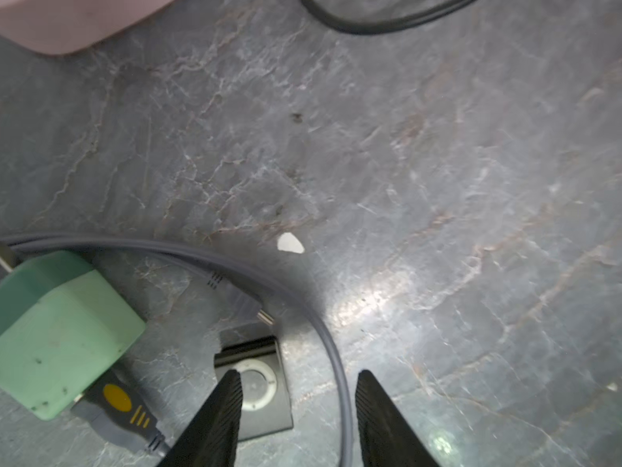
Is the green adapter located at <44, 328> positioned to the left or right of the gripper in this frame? left
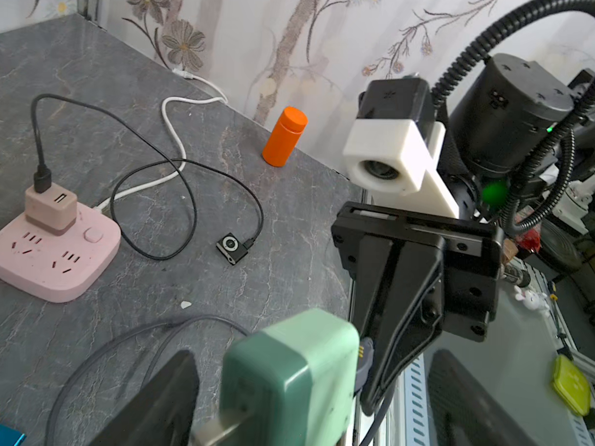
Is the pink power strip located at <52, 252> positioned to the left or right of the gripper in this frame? left
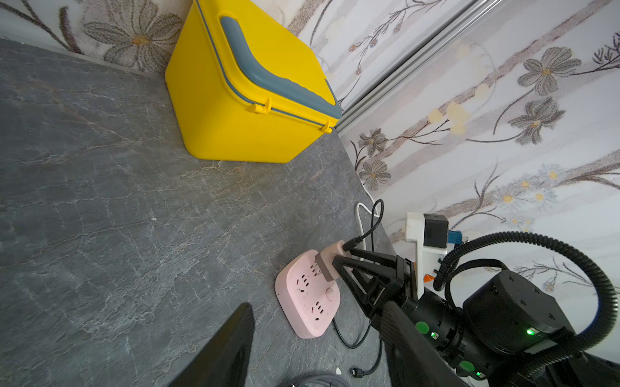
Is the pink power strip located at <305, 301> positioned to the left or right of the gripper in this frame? left
